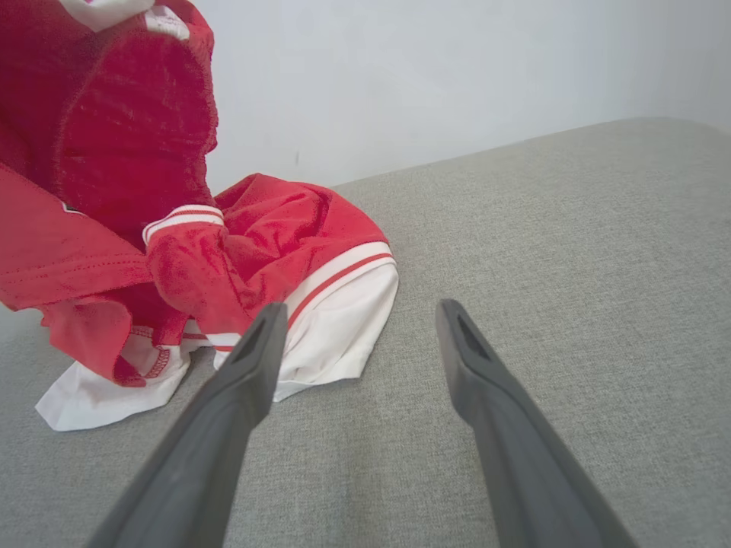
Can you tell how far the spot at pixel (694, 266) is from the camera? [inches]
around 8.0 in
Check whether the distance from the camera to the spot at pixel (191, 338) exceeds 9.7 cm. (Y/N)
Y
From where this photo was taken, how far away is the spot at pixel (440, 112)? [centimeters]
around 55.8 cm
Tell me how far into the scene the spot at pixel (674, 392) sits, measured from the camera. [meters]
around 0.153 m
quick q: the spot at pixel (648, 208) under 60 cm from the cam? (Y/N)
Y
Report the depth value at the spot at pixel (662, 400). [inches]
around 6.0 in
